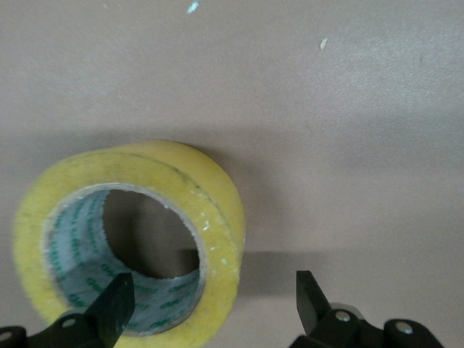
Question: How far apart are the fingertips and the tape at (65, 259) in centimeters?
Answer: 8.0 centimetres

